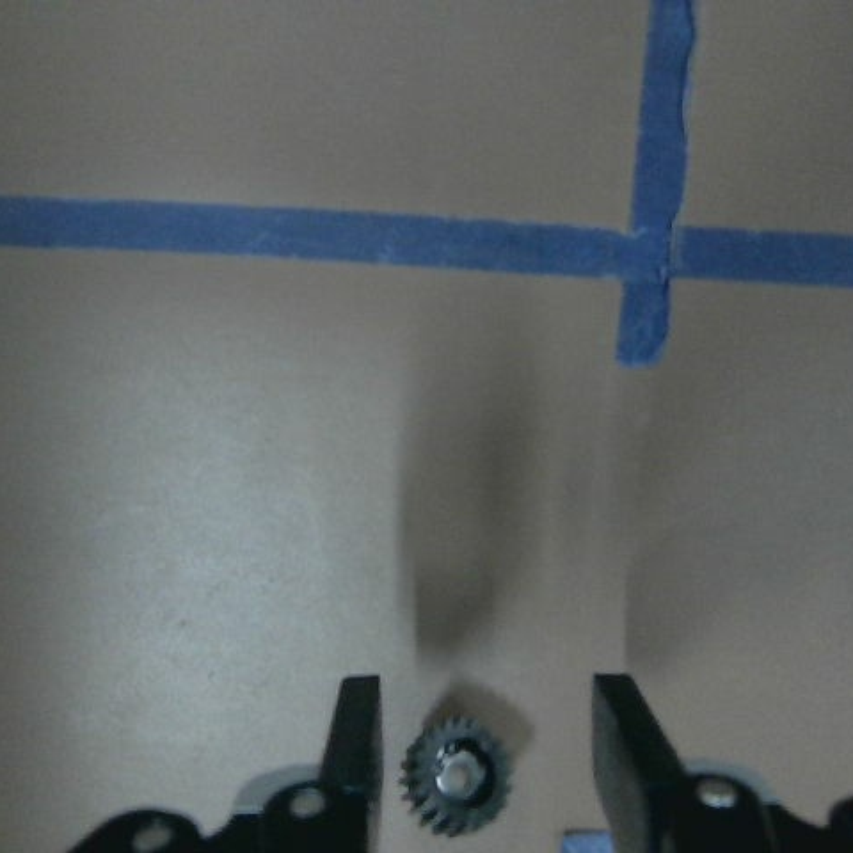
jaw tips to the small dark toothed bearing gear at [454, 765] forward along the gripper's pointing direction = 1.7 cm
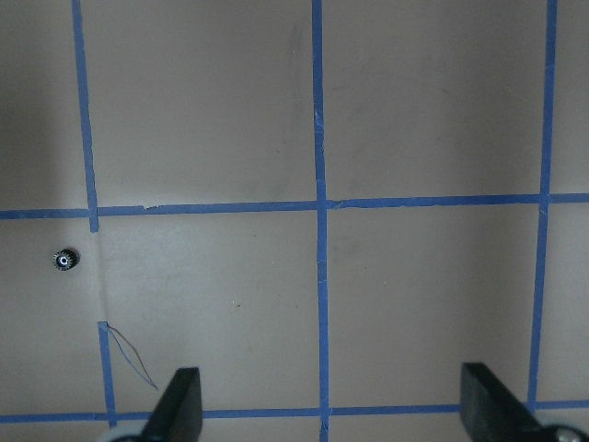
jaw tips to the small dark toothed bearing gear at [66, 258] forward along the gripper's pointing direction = 30.0 cm
